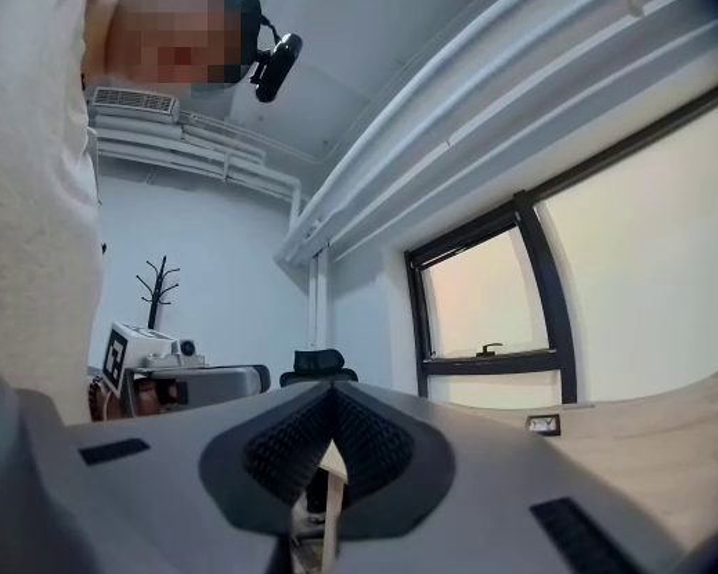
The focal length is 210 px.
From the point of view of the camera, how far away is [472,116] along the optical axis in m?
0.717

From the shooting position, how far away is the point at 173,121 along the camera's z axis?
108.7 cm

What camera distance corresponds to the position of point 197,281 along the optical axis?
1530mm

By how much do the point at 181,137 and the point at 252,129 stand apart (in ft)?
2.406

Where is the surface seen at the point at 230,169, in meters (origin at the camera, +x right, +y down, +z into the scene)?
(-1.212, -1.140, 1.616)

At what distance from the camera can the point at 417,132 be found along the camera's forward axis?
0.855 meters

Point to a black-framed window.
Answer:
(487, 304)

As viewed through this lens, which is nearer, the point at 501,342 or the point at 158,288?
the point at 501,342

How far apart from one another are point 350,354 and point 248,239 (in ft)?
4.950

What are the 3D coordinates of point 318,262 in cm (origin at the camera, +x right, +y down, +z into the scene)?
(-36.4, -22.8, 186.6)

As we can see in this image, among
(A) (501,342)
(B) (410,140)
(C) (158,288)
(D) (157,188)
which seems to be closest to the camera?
(B) (410,140)

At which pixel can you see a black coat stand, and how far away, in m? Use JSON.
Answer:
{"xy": [158, 289], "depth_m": 1.201}

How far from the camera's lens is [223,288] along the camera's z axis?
65.62 inches

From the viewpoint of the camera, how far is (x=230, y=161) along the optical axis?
1.503m

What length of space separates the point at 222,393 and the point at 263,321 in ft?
6.166

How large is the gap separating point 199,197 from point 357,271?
180.2 centimetres

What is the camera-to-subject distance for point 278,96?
1422 millimetres

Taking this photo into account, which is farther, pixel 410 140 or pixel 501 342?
pixel 501 342

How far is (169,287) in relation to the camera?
136.1 cm
